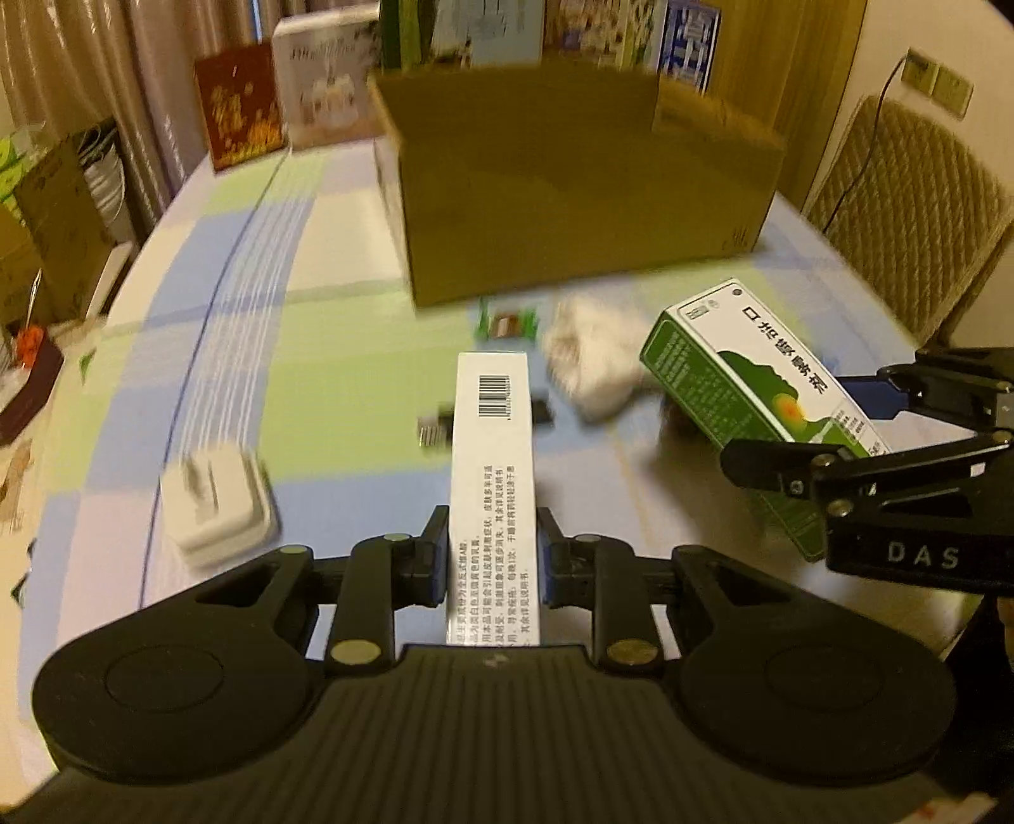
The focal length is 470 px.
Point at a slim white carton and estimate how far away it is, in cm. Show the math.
Position in the image: (492, 457)
Edges: (450, 498), (535, 499)
Span in the image = √((535 − 450)² + (499 − 498)²) = 85 px
Real span ≈ 2.5 cm
Distance = focal length × real span ÷ span in the image = 470 × 2.5 ÷ 85 = 13.8 cm
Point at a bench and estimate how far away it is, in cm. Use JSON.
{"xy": [355, 355], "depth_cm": 32.0}
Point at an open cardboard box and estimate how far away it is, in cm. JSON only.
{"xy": [571, 191], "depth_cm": 29.9}
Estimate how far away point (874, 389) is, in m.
0.15
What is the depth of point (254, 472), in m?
0.24
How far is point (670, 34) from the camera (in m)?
0.50
